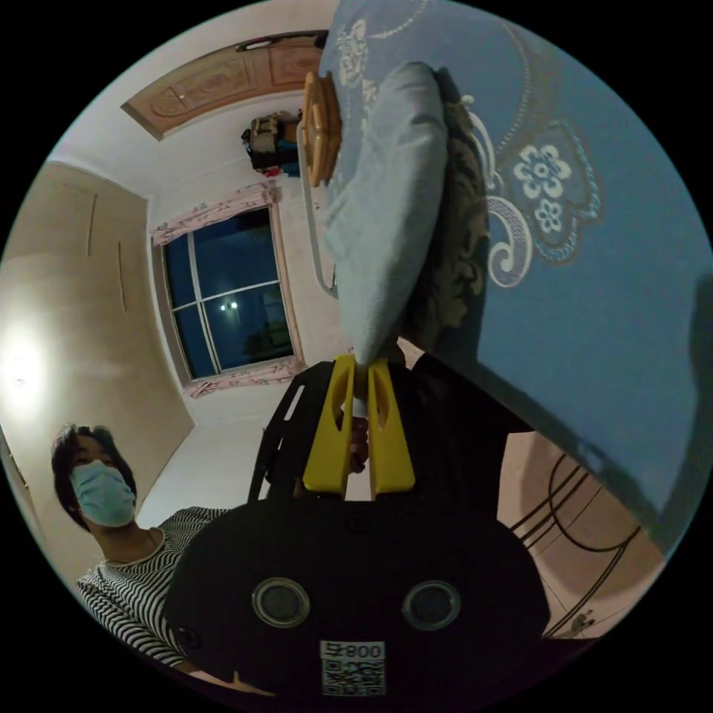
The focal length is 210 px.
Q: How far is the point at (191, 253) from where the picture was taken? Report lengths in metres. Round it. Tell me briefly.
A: In camera coordinates, the point at (191, 253) has a depth of 2.63 metres.
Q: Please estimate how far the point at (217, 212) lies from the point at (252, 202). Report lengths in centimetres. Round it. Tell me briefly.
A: Measured in 3D, the distance from the point at (217, 212) to the point at (252, 202) is 61 centimetres.
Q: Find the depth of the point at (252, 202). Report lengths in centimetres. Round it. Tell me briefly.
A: The range from the camera to the point at (252, 202) is 239 centimetres.
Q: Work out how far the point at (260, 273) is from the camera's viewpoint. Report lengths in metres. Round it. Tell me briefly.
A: Along the camera's viewing axis, the point at (260, 273) is 3.05 metres out.
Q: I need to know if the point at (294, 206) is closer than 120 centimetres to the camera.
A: nope
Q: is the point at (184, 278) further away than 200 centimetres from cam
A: yep
